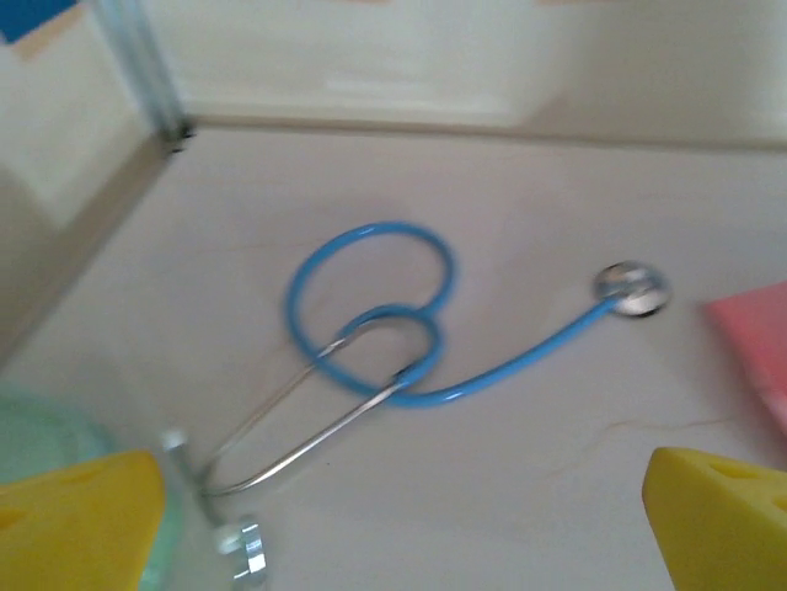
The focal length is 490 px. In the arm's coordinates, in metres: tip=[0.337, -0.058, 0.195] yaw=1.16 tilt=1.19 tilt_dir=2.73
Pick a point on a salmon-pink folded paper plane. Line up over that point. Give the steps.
Salmon-pink folded paper plane: pixel (751, 344)
Going straight down, the gripper lands: below the picture
Offset right in the picture ~ 0.212 m
Offset up in the picture ~ 0.135 m
Picture right, in the arm's axes = (cos(yaw), sin(yaw)) = (cos(1.16), sin(1.16)) = (0.399, 0.917)
Picture up, in the arm's axes = (-sin(yaw), cos(yaw)) = (-0.917, 0.399)
Move = offset right * picture right + offset up * picture up = 0.212 * (0.399, 0.917) + 0.135 * (-0.917, 0.399) = (-0.039, 0.248) m
Target = tip + move = (0.337, -0.058) + (-0.039, 0.248) = (0.298, 0.190) m
Length of the move = sqrt((-0.039)**2 + 0.248**2) = 0.251 m
Lined up before moving (within 0.02 m)? 0.251 >= 0.02, so no
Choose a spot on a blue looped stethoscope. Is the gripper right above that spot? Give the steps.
Blue looped stethoscope: pixel (369, 229)
Going straight down, the gripper lands: below the picture
Offset right in the picture ~ -0.026 m
Offset up in the picture ~ 0.272 m
Picture right, in the arm's axes = (cos(yaw), sin(yaw)) = (cos(1.16), sin(1.16)) = (0.399, 0.917)
Picture up, in the arm's axes = (-sin(yaw), cos(yaw)) = (-0.917, 0.399)
Move = offset right * picture right + offset up * picture up = -0.026 * (0.399, 0.917) + 0.272 * (-0.917, 0.399) = (-0.260, 0.085) m
Target = tip + move = (0.337, -0.058) + (-0.260, 0.085) = (0.077, 0.027) m
Length of the move = sqrt((-0.260)**2 + 0.085**2) = 0.274 m
Lined up (within 0.02 m)? 0.274 >= 0.02, so no
